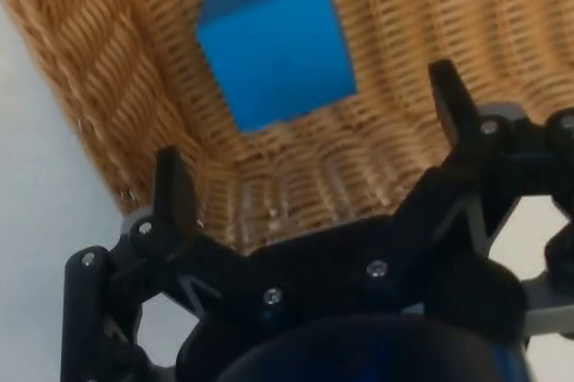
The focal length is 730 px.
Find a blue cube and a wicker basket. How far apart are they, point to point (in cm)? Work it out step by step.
Blue cube: pixel (276, 40), depth: about 27.1 cm
Wicker basket: pixel (107, 123), depth: about 30.9 cm
Gap across the image: about 7.3 cm
Depth gap = 30.9 - 27.1 = 3.8 cm
Total distance = sqrt(gap across the image^2 + depth gap^2) = sqrt(7.3^2 + 3.8^2) = 8.2 cm
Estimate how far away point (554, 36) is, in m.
0.323
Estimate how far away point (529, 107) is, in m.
0.327
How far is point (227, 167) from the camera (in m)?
0.371
